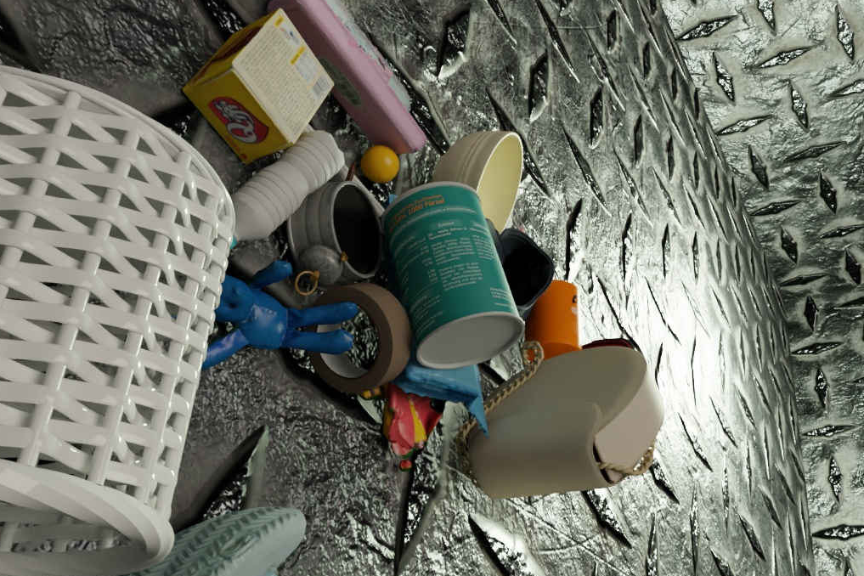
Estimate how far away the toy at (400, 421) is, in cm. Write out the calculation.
Endpoints: (363, 391), (410, 469)
Actual span ~ 8.8 cm
Span in the image = sqrt((410 - 363)**2 + (469 - 391)**2) = 91 px
Focal length ~ 780 px
Distance from the camera = focal length * actual span / span in the image = 780 * 8.8 / 91 = 75.4 cm
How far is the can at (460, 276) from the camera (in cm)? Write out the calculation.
Endpoints: (425, 184), (477, 364)
Actual span ~ 17.5 cm
Span in the image = sqrt((477 - 425)**2 + (364 - 184)**2) = 187 px
Distance from the camera = focal length * actual span / span in the image = 780 * 17.5 / 187 = 73.0 cm
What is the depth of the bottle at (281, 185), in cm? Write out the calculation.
Endpoints: (235, 238), (336, 144)
Actual span ~ 11.7 cm
Span in the image = sqrt((336 - 235)**2 + (238 - 144)**2) = 138 px
Distance from the camera = focal length * actual span / span in the image = 780 * 11.7 / 138 = 66.1 cm
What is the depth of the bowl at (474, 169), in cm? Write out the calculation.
Endpoints: (440, 157), (512, 211)
Actual span ~ 10.8 cm
Span in the image = sqrt((512 - 440)**2 + (211 - 157)**2) = 90 px
Distance from the camera = focal length * actual span / span in the image = 780 * 10.8 / 90 = 93.6 cm
